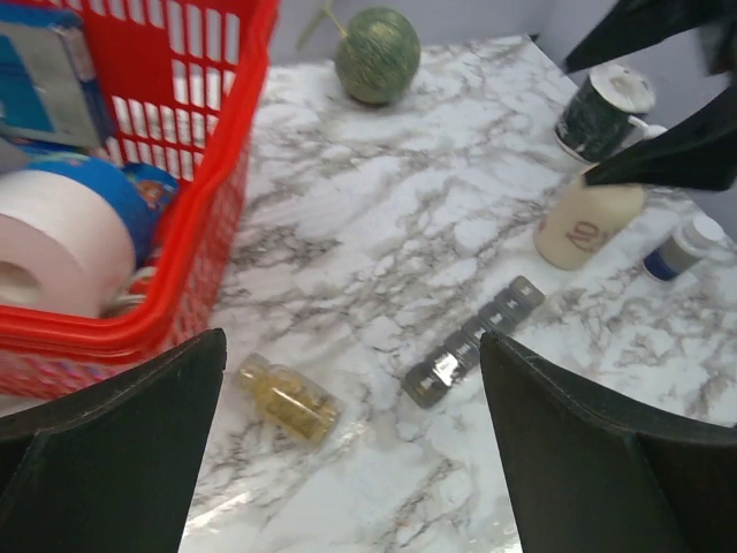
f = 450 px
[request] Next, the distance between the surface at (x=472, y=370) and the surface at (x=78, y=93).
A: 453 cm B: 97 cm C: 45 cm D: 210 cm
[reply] C
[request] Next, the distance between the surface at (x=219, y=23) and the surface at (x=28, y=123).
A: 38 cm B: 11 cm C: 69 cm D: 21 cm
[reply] D
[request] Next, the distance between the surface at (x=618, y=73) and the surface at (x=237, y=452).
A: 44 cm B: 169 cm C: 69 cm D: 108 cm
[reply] C
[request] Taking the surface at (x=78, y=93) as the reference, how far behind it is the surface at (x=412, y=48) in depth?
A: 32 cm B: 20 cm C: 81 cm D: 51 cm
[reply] B
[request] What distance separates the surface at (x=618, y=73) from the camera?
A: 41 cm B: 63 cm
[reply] B
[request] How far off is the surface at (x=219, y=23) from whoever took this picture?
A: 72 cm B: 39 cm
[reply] B
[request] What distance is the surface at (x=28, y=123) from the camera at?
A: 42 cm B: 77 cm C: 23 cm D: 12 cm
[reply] A
